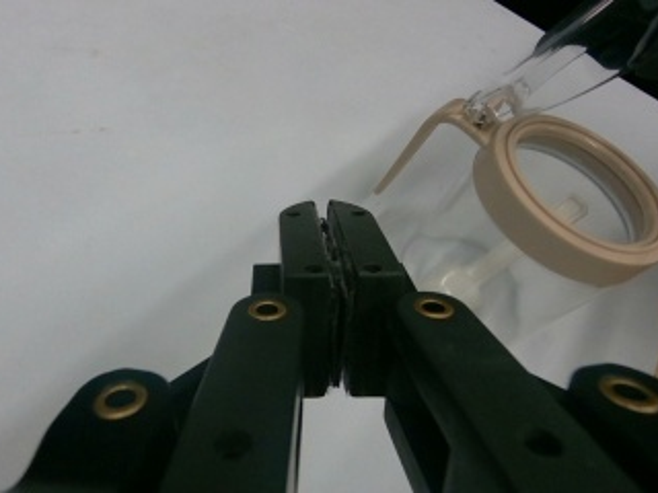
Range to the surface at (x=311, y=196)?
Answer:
~265 millimeters
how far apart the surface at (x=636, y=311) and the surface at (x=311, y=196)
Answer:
~222 millimeters
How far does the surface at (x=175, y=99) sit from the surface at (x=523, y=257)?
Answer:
~217 millimeters
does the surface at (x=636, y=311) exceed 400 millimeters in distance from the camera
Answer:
no
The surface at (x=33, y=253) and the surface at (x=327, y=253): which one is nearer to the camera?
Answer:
the surface at (x=327, y=253)
